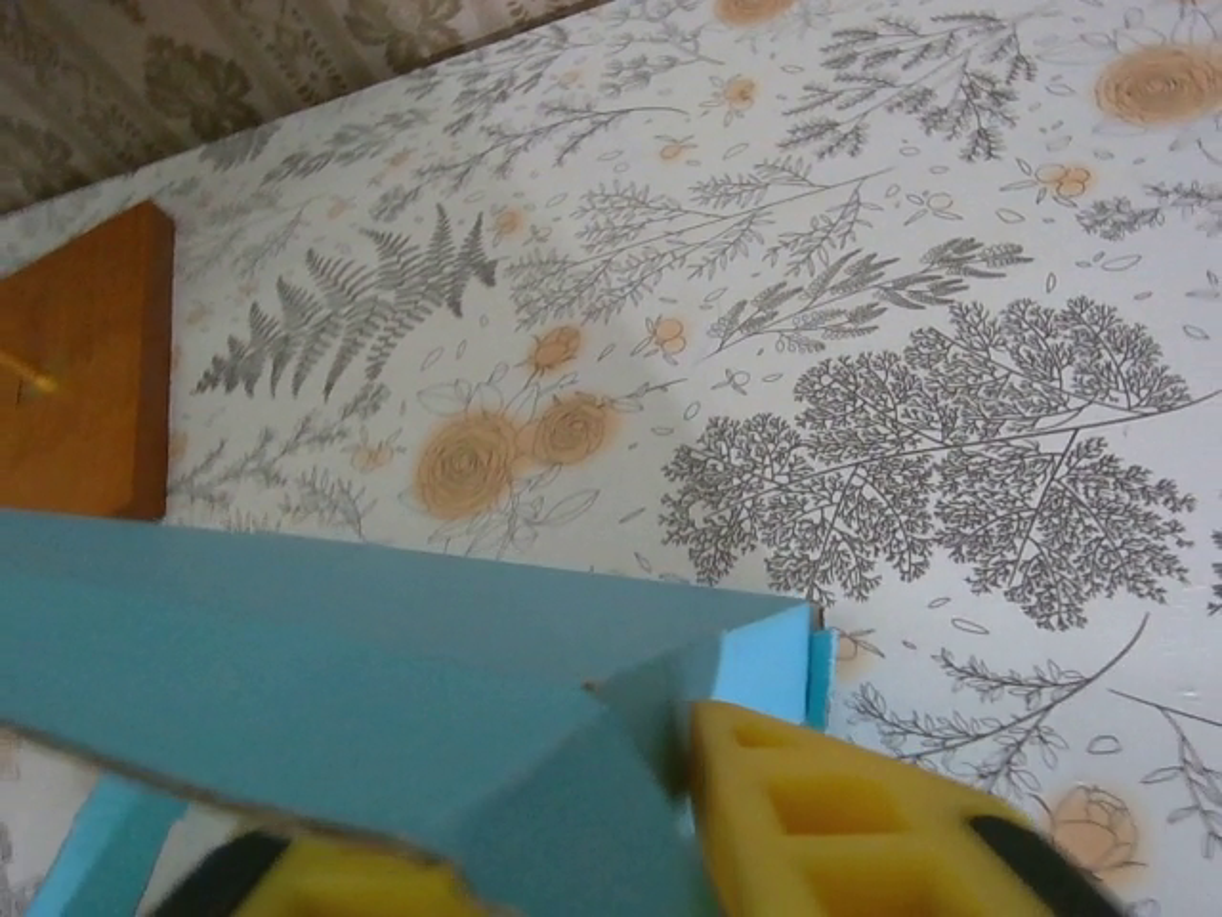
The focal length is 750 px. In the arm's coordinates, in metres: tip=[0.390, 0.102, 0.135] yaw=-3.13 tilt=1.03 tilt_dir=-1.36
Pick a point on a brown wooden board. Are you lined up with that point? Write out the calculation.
Brown wooden board: at (86, 310)
Spot straight below the gripper: (626, 742)
Error right in the image ≈ -0.312 m
Error up in the image ≈ 0.250 m
Image right, in the arm's axes = (cos(yaw), sin(yaw)) = (cos(-3.13), sin(-3.13)) = (-1.000, -0.012)
Image up, in the arm's axes = (-sin(yaw), cos(yaw)) = (0.012, -1.000)
Move = error right × image right + error up × image up = -0.312 × (-1.000, -0.012) + 0.250 × (0.012, -1.000) = (0.315, -0.246) m
New position = tip + move = (0.390, 0.102) + (0.315, -0.246) = (0.705, -0.144) m
Distance to move = √(0.315² + (-0.246)²) = 0.400 m
Lined up (within 0.02 m)? 0.400 ≥ 0.02, so no
